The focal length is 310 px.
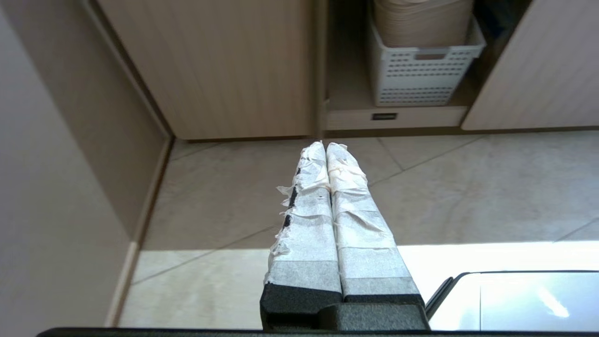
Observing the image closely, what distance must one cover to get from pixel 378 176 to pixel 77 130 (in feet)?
2.329

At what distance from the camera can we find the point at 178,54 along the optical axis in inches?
26.44

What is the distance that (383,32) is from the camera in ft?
2.480

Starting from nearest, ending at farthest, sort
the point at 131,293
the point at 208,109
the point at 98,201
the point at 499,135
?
the point at 98,201 < the point at 131,293 < the point at 208,109 < the point at 499,135

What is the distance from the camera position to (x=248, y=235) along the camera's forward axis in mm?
781

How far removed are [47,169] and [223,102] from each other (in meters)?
0.408

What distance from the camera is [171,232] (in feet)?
2.600

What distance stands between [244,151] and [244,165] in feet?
0.173

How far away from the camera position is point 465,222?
0.773 m

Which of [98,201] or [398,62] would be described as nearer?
[98,201]

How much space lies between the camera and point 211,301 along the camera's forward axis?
69.1cm

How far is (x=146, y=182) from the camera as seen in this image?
0.821 m

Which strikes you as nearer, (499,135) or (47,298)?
(47,298)

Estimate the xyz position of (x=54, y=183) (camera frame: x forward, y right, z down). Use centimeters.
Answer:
(51.2, -41.7, 1.8)

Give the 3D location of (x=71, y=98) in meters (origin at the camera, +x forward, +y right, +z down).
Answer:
(0.553, -0.418, -0.136)

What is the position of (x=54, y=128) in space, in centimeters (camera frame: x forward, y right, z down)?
(51.1, -41.7, -7.4)

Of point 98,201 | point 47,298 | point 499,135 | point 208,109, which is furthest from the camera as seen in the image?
point 499,135

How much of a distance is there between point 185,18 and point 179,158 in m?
0.447

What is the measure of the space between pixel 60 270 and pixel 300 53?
62.2 cm

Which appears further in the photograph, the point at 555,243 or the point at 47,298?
the point at 555,243

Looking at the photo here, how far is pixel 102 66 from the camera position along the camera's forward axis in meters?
0.639

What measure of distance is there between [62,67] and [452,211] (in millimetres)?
900

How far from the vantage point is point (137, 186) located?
0.773m
